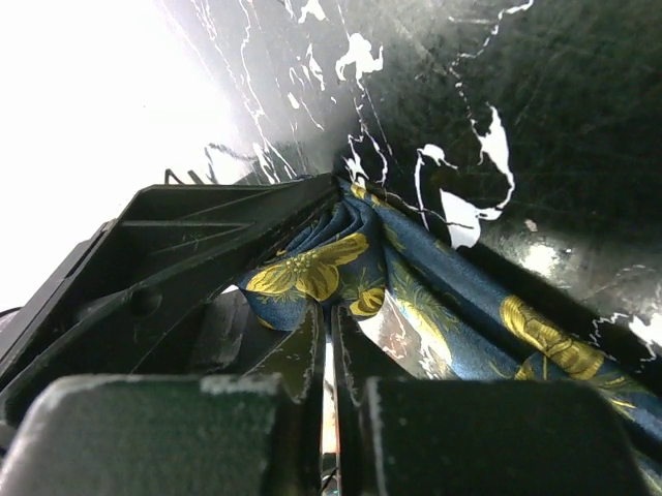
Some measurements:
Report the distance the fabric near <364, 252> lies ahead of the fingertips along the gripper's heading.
Around 0.3 in
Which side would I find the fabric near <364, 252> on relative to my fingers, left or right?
Right
